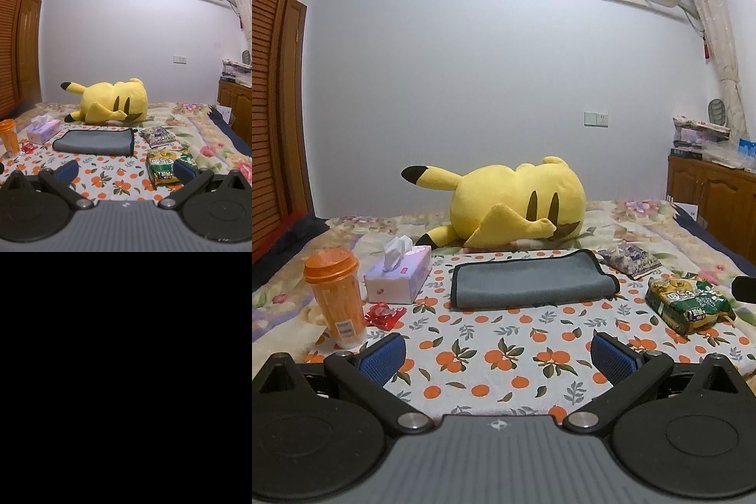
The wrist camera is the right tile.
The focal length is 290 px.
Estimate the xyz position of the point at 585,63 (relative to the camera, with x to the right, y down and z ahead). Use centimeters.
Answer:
(53.4, -125.6, 156.1)

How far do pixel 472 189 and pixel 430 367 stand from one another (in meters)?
0.52

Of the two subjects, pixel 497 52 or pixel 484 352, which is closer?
pixel 484 352

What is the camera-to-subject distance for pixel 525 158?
70.06 inches

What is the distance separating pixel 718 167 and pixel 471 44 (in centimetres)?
166.7

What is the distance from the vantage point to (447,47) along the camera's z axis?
146.9 centimetres

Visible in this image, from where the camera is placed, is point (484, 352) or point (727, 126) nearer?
point (484, 352)

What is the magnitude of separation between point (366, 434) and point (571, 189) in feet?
2.57

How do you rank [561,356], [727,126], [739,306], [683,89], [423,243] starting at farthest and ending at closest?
[683,89] → [727,126] → [423,243] → [739,306] → [561,356]

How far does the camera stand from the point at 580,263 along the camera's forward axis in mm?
612

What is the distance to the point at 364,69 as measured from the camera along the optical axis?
145.7cm

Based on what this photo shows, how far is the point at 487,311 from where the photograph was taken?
18.59 inches

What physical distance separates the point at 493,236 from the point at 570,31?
66.34 inches

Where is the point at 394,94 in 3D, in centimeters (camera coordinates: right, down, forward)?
(-69.2, -101.8, 154.7)

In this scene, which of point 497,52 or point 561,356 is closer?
point 561,356

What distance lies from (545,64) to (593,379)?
1850 mm

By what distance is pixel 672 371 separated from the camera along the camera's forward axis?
0.273ft

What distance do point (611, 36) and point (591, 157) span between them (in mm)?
947

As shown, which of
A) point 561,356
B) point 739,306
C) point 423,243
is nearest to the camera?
point 561,356

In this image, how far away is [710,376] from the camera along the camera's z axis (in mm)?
73

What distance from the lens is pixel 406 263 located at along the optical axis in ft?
1.70

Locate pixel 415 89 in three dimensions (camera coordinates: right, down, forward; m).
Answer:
(-0.551, -1.034, 1.554)

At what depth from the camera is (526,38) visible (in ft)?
4.87
